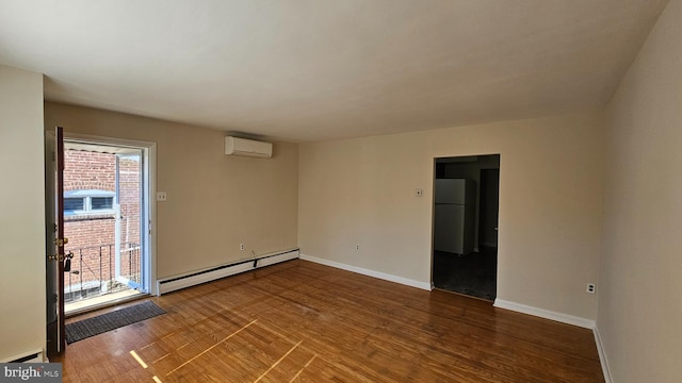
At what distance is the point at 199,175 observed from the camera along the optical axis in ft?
14.6

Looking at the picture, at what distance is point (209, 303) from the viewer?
3746 millimetres

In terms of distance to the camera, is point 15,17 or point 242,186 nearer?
point 15,17

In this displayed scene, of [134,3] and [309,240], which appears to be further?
[309,240]

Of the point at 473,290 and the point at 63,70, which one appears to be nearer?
the point at 63,70

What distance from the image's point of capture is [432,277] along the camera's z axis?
4.50 meters

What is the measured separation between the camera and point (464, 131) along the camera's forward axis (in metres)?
4.07

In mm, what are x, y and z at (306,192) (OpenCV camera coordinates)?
(-729, 11, 6055)

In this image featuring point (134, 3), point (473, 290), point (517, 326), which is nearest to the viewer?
point (134, 3)

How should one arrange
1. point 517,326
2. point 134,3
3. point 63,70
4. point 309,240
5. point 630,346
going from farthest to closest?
point 309,240, point 517,326, point 63,70, point 630,346, point 134,3

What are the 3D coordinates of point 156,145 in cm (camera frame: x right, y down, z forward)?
(-253, -63, 393)

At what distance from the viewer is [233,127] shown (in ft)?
14.4

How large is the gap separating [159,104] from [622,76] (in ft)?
13.9

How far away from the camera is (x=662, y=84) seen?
139 cm

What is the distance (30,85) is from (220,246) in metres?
3.09

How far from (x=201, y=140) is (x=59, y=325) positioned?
2.77 metres

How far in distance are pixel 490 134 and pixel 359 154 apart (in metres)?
2.15

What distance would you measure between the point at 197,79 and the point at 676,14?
9.33ft

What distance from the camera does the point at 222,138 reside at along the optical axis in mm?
4719

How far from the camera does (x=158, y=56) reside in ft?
6.39

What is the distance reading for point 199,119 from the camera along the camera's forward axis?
3.88 metres

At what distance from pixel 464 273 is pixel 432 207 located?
1.70 metres

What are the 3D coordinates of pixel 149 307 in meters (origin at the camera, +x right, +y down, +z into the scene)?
(-2.38, 1.45, 3.58)
